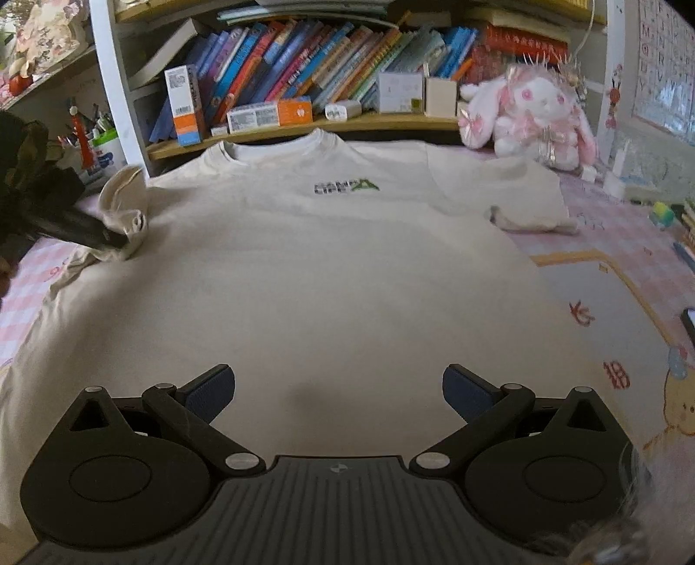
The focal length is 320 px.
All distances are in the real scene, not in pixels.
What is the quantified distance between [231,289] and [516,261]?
0.240 m

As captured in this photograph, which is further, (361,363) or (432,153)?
(432,153)

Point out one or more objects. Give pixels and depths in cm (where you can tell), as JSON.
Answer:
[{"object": "pink-and-white checked tablecloth", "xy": [626, 226]}, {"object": "cream T-shirt", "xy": [330, 270], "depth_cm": 26.4}]

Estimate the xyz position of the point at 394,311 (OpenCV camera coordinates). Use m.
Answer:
(0.040, 0.015, 0.227)

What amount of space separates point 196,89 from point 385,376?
542mm

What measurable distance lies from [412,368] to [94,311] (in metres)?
0.286

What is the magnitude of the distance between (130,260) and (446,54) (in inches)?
23.60

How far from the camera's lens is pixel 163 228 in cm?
34.3

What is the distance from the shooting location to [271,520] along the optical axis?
41 mm

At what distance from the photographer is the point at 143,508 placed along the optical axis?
3.8 centimetres

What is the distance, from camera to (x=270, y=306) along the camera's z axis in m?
0.239

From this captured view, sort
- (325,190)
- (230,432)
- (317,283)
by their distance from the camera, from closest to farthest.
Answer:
(230,432)
(317,283)
(325,190)

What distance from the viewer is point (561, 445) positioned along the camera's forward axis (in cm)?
5.2

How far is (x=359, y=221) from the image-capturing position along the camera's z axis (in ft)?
1.032

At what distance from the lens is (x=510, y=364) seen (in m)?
0.185

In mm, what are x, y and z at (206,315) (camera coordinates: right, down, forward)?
(-102, 20, 235)

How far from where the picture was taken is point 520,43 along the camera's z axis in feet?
1.358

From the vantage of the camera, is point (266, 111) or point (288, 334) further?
point (266, 111)
